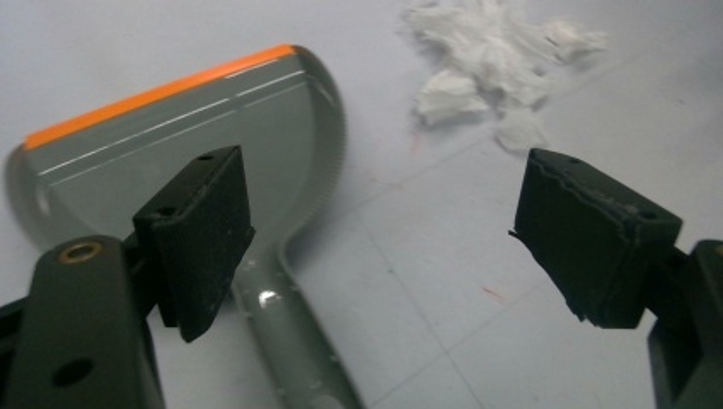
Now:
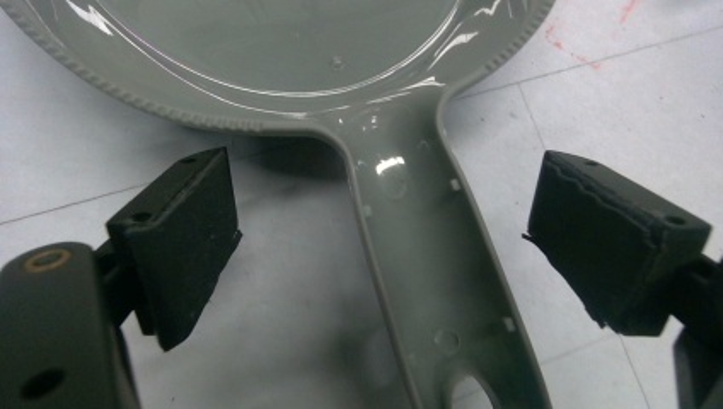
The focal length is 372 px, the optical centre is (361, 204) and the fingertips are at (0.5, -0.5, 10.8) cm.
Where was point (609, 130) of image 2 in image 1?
[416, 224]
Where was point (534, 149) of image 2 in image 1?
[370, 247]
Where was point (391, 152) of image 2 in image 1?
[268, 287]
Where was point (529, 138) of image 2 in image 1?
[365, 241]
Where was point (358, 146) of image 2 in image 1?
[242, 281]
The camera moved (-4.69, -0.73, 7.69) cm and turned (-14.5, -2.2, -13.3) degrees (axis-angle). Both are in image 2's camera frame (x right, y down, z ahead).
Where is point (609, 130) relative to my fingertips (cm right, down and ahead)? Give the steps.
Same point in image 1: (416, 224)
Lens distortion: small
With the camera's turn undone = (416, 224) rotated by (14.5, 2.2, 13.3) degrees = (436, 144)
Shift in x = 436 - 609 = -173 px
Pixels from centre = 436 - 361 = 75 px
Depth = (focal length × move right - pixels from centre × move ahead) / shift = (372 × (-4.69) - 75 × 7.69) / (-173) = (-1744.68 - 576.75) / (-173) = -2321.43 / (-173) = 13.4 cm
Right of the camera = (x - centre x) × depth / focal length = (609 - 361) × 13.4 / 372 = 8.9 cm
Down from the camera = (y - centre y) × depth / focal length = (130 - 204) × 13.4 / 372 = -2.7 cm
From the fingertips = (right, down, depth) - fingertips = (8.9, -2.7, 13.4) - (0.5, -0.5, 10.8) = (8.4, -2.2, 2.6) cm
Would closing now pinch that exact spot? no
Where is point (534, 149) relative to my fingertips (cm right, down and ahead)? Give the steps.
Same point in image 1: (370, 247)
Lens distortion: small
With the camera's turn undone = (370, 247) rotated by (14.5, 2.2, 13.3) degrees = (385, 156)
Shift in x = 385 - 534 = -149 px
Pixels from centre = 385 - 361 = 24 px
Depth = (focal length × move right - pixels from centre × move ahead) / shift = (372 × (-4.69) - 24 × 7.69) / (-149) = (-1744.68 - 184.56) / (-149) = -1929.24 / (-149) = 12.9 cm
Right of the camera = (x - centre x) × depth / focal length = (534 - 361) × 12.9 / 372 = 6.0 cm
Down from the camera = (y - centre y) × depth / focal length = (149 - 204) × 12.9 / 372 = -1.9 cm
From the fingertips = (right, down, depth) - fingertips = (6.0, -1.9, 12.9) - (0.5, -0.5, 10.8) = (5.5, -1.4, 2.1) cm
Would closing now pinch that exact spot? no
